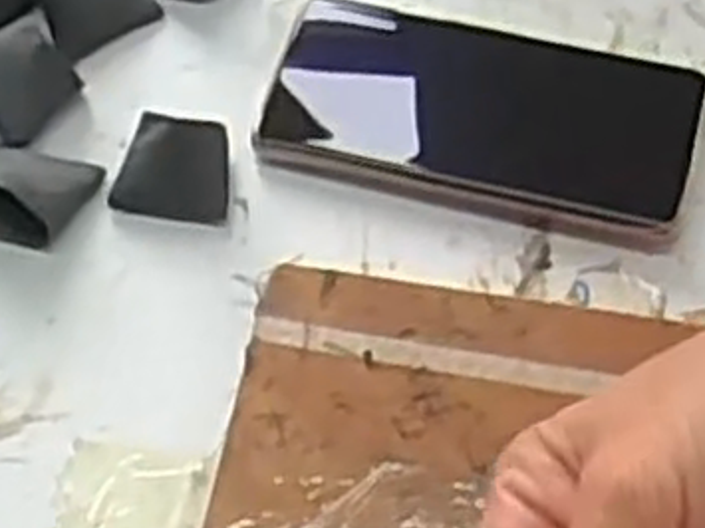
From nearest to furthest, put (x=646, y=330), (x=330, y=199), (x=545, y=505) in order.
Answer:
(x=545, y=505) → (x=646, y=330) → (x=330, y=199)

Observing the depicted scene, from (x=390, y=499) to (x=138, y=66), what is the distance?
0.21m

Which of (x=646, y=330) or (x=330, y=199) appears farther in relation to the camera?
(x=330, y=199)

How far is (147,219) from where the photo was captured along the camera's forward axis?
510mm

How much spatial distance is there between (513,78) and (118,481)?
0.678 feet

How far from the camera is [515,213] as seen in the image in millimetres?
496

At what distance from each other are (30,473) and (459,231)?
0.563 feet

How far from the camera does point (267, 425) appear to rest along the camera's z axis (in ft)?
1.50

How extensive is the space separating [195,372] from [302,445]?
2.11 inches

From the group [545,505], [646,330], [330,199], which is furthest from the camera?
[330,199]

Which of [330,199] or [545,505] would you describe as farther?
[330,199]

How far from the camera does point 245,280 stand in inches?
19.24

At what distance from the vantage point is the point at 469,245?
1.631ft

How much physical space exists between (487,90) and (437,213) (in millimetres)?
52

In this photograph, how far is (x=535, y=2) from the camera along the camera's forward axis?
547 mm

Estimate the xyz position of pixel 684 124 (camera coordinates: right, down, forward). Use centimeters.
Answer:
(12.2, -5.1, 49.7)

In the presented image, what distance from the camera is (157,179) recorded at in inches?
20.04

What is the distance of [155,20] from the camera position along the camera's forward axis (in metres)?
0.56

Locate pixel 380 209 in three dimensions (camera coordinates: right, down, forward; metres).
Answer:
(0.010, -0.020, 0.507)

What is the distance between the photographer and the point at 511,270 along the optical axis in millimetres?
493

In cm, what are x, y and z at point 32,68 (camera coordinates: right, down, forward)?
(-12.0, -7.4, 52.0)

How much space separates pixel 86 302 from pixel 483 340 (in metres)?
0.14
